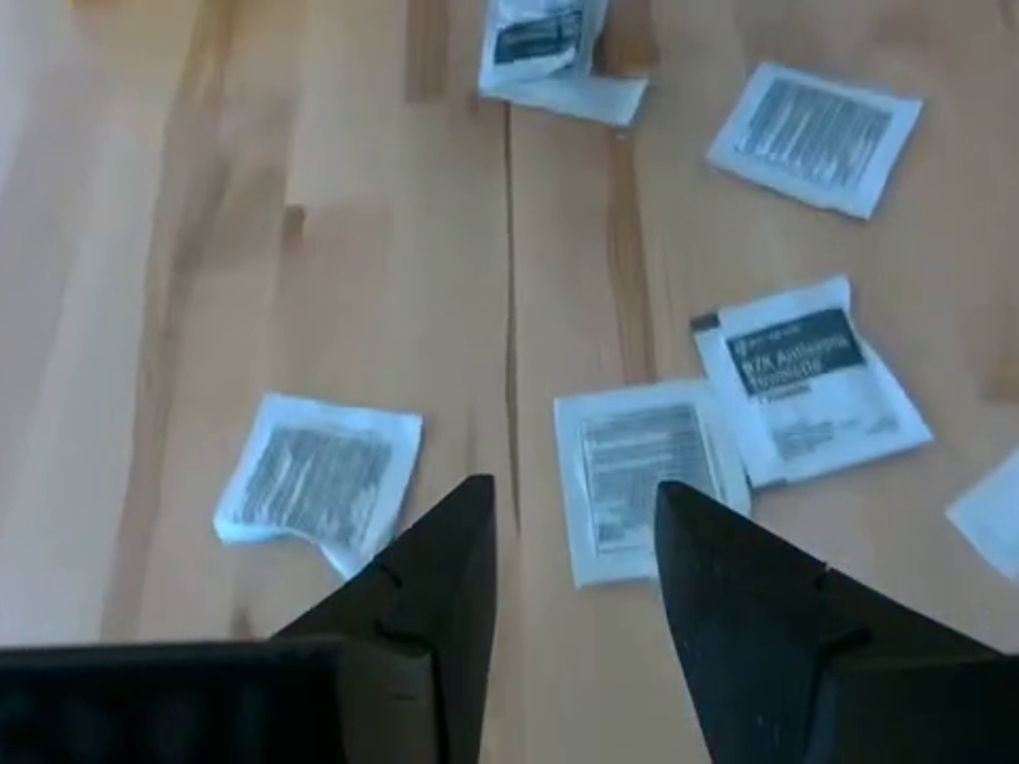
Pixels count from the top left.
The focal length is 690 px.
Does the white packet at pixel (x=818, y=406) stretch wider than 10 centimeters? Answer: no
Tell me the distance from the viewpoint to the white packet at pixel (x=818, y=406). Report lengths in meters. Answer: 0.194 meters
